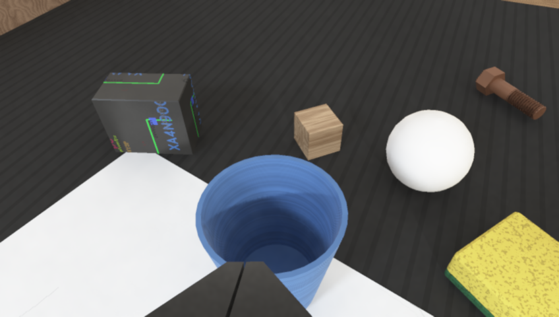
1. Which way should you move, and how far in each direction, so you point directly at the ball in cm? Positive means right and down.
(12.6, -2.0)
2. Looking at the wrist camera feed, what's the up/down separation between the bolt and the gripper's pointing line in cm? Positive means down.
-6.3
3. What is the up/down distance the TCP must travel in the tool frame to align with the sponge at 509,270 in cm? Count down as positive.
5.0
